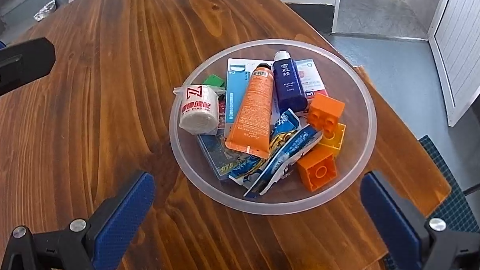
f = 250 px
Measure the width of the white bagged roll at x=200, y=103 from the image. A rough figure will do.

38 mm

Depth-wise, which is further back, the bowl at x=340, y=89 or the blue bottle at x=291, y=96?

The bowl

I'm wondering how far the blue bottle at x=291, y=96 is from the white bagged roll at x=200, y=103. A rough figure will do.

88 mm

